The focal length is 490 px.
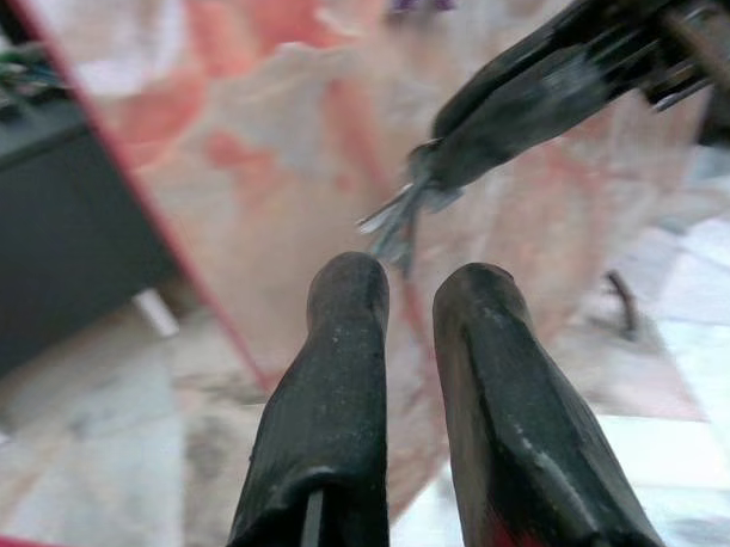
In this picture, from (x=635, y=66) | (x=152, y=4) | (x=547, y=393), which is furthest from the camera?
(x=152, y=4)

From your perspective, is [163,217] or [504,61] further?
[163,217]

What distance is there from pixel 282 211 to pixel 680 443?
843 mm

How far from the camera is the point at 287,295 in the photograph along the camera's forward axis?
12.11 inches

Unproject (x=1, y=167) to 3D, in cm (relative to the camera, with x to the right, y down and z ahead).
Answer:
(-59.1, -17.2, 79.1)

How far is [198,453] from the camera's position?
3.105 feet

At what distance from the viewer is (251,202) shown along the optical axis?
0.264 metres

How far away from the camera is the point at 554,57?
140mm

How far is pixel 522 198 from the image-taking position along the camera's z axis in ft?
1.555

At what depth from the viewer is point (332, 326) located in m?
0.074

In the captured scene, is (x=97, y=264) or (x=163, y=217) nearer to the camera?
(x=163, y=217)

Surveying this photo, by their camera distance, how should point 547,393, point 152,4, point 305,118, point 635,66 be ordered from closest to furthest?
1. point 547,393
2. point 635,66
3. point 152,4
4. point 305,118

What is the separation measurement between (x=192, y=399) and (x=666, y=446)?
2.979 feet

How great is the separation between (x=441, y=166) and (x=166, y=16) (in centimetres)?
13.5

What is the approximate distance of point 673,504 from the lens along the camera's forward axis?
747 mm

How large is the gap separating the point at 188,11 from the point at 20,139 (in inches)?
31.47

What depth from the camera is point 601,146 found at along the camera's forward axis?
0.564 m

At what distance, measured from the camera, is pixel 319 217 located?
0.988ft

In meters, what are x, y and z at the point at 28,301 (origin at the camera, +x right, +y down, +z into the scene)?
(-0.576, 0.048, 0.830)

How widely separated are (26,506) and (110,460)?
0.158 meters

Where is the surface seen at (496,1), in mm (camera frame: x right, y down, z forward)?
(93, -193, 337)

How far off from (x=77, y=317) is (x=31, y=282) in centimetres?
9.4

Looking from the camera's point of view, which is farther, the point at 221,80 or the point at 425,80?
the point at 425,80
